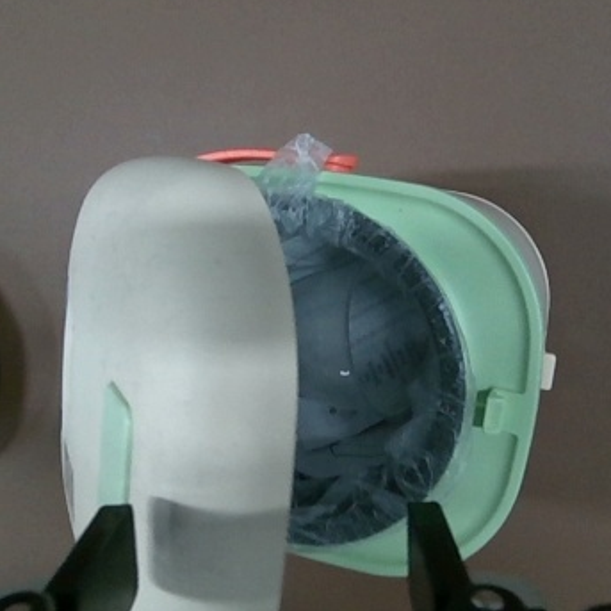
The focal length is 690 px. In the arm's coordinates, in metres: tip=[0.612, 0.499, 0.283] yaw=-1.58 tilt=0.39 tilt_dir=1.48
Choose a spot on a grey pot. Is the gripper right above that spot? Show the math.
Grey pot: pixel (374, 385)
Spot straight below the gripper: (276, 513)
Error right in the picture ≈ -0.007 m (as if seen from straight overhead; perspective puts the point's pixel right of the landing spot)
Error up in the picture ≈ 0.006 m
Picture right, in the arm's axes = (cos(yaw), sin(yaw)) = (cos(-1.58), sin(-1.58)) = (-0.009, -1.000)
Picture up, in the arm's axes = (-sin(yaw), cos(yaw)) = (1.000, -0.009)
Move = error right × picture right + error up × picture up = -0.007 × (-0.009, -1.000) + 0.006 × (1.000, -0.009) = (0.006, 0.007) m
Goal = tip + move = (0.612, 0.499) + (0.006, 0.007) = (0.618, 0.506) m
Length of the move = √(0.006² + 0.007²) = 0.009 m
Lined up (within 0.02 m)? 0.009 < 0.02, so yes
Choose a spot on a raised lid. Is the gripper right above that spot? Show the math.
Raised lid: pixel (179, 419)
Spot straight below the gripper: (276, 513)
Error right in the picture ≈ -0.015 m
Error up in the picture ≈ 0.025 m
Picture right, in the arm's axes = (cos(yaw), sin(yaw)) = (cos(-1.58), sin(-1.58)) = (-0.009, -1.000)
Picture up, in the arm's axes = (-sin(yaw), cos(yaw)) = (1.000, -0.009)
Move = error right × picture right + error up × picture up = -0.015 × (-0.009, -1.000) + 0.025 × (1.000, -0.009) = (0.025, 0.015) m
Goal = tip + move = (0.612, 0.499) + (0.025, 0.015) = (0.637, 0.514) m
Length of the move = √(0.025² + 0.015²) = 0.029 m
Lined up (within 0.02 m)? 0.029 ≥ 0.02, so no
